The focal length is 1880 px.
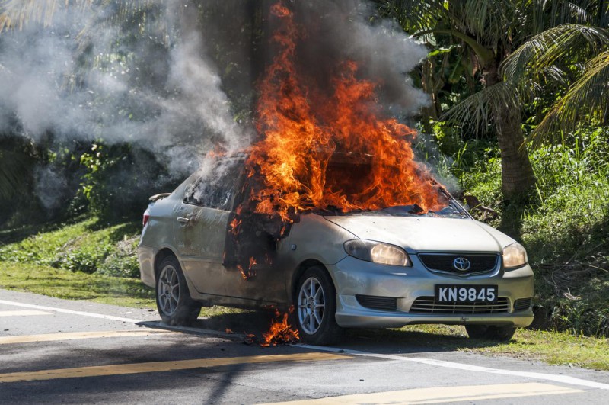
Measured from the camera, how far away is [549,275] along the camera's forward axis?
2180 cm

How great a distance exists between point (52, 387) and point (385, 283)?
3876mm

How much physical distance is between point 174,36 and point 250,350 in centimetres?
1021

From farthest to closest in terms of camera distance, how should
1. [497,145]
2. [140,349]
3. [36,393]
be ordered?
[497,145] > [140,349] > [36,393]

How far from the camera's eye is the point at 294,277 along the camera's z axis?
54.1ft

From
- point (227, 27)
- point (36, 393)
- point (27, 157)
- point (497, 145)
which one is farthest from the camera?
point (27, 157)

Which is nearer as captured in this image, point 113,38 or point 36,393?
point 36,393

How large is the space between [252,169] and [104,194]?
27819mm

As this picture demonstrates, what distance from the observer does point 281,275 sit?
16750 mm

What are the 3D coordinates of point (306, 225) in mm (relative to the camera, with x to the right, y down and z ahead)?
(17, 200, 16484)

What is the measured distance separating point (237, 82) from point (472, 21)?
503 centimetres

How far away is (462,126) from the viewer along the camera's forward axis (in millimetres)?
30906

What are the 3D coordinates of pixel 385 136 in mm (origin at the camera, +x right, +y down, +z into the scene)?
(801, -654, 18594)

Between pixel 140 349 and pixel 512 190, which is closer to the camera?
pixel 140 349

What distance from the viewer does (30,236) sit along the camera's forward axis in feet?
157

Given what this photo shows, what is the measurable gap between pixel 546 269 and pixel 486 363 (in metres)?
8.16

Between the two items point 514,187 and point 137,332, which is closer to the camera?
point 137,332

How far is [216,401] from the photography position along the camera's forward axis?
11.3 meters

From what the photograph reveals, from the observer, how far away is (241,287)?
17.5 m

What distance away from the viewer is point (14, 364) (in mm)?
14008

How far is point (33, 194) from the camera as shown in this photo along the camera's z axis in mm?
52031

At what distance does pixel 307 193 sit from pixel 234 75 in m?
8.65

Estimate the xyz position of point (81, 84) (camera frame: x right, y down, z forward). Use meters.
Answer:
(-4.53, -2.40, 38.28)
